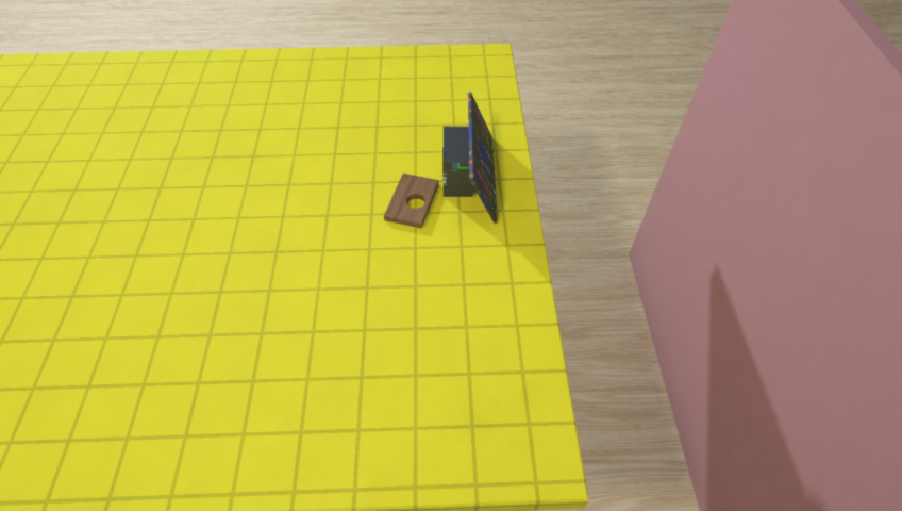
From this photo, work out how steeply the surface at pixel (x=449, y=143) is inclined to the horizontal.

0°

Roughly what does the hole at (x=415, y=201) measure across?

2.5 cm

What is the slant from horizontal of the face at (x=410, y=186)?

0°

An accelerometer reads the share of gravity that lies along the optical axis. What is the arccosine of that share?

37°

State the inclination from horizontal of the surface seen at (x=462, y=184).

90°

